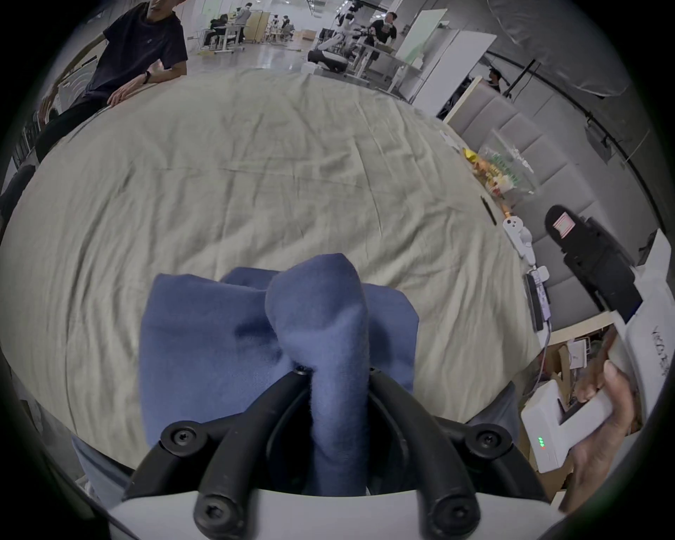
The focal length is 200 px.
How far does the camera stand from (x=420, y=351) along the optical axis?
0.711 feet

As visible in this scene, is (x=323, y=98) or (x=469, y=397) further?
(x=323, y=98)

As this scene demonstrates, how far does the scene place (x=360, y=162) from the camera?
0.325 metres

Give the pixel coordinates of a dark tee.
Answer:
(140, 43)

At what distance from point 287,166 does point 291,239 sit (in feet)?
0.420

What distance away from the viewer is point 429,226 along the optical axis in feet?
1.035

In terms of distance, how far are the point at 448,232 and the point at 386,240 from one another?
0.154 m

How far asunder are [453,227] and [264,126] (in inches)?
16.01

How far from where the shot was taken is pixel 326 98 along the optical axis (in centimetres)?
43.6

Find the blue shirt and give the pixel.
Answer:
(219,336)

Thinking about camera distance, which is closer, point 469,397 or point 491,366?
point 469,397

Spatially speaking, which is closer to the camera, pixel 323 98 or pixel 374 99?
pixel 323 98

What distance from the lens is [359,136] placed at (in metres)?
0.375

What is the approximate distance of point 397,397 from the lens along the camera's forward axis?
6.7cm

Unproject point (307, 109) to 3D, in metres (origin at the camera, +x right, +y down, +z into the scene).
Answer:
(-0.071, -0.381, 0.369)

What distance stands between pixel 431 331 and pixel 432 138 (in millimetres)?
669

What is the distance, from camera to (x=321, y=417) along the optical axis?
0.227 ft

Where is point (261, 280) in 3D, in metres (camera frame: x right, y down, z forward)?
(-0.072, 0.009, 0.179)

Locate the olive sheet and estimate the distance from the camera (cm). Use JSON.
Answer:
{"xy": [255, 165], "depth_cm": 24.7}

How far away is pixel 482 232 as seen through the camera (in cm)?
39.1
